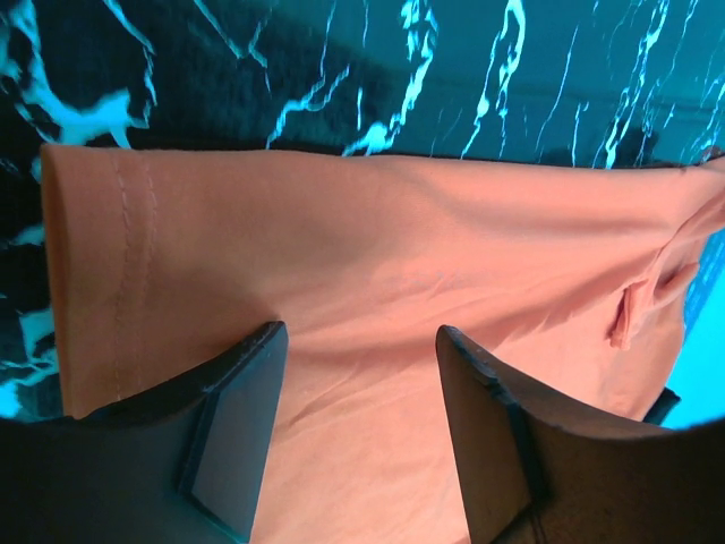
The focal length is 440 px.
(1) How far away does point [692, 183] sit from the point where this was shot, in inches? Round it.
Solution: 14
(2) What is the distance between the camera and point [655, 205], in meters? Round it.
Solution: 0.33
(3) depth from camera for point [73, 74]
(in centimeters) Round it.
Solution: 9
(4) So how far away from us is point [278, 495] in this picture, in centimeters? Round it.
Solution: 19
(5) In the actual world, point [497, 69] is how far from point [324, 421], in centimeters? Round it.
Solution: 16
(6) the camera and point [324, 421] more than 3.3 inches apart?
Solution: Yes
